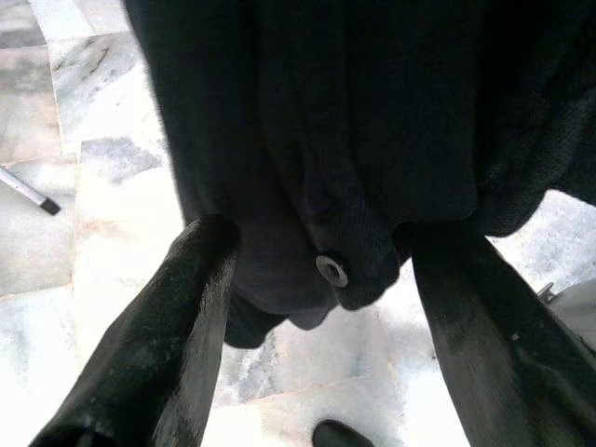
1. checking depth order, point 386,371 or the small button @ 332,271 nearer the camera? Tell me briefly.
The nearer one is the small button @ 332,271.
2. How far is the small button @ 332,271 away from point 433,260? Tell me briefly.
~1.0 inches
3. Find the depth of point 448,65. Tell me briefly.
2.5 inches from the camera.
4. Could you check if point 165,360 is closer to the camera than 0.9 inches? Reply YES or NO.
NO
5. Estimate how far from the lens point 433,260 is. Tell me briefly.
3.1 inches from the camera.
